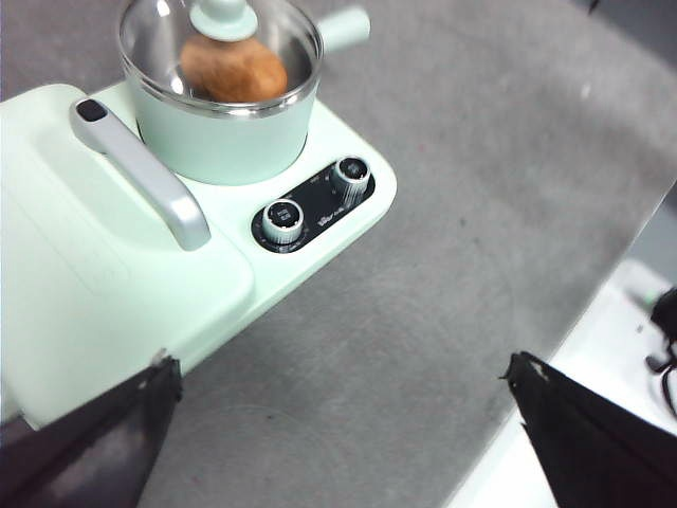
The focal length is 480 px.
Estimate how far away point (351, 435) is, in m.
0.392
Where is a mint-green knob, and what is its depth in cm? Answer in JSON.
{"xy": [222, 20], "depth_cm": 35.5}
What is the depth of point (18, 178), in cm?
35.2
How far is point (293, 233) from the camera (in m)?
0.391
